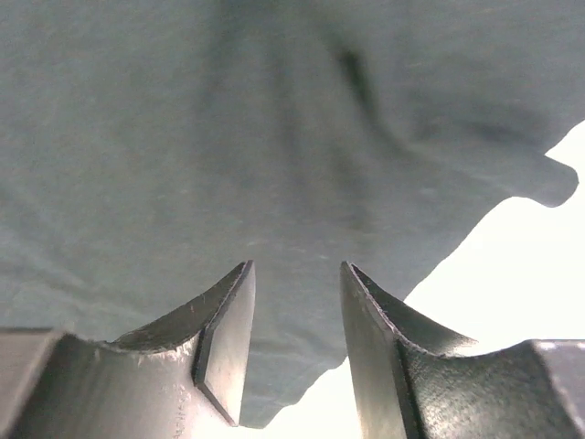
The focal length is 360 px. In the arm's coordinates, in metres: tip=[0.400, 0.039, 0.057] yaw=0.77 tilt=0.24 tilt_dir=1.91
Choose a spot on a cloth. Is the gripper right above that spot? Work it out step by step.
Cloth: at (186, 139)
Going straight down, the gripper lands at: (288, 204)
Gap right in the image: about -0.044 m
Gap up in the image: about 0.038 m
Image right, in the arm's axes = (cos(yaw), sin(yaw)) = (cos(0.77), sin(0.77)) = (0.718, 0.696)
Image up, in the arm's axes = (-sin(yaw), cos(yaw)) = (-0.696, 0.718)
Move = gap right * image right + gap up * image up = -0.044 * (0.718, 0.696) + 0.038 * (-0.696, 0.718) = (-0.058, -0.003) m
Target = tip + move = (0.400, 0.039) + (-0.058, -0.003) = (0.342, 0.036) m
Length of the move = sqrt((-0.058)^2 + (-0.003)^2) = 0.058 m
Lined up (within 0.02 m)? 0.058 >= 0.02, so no
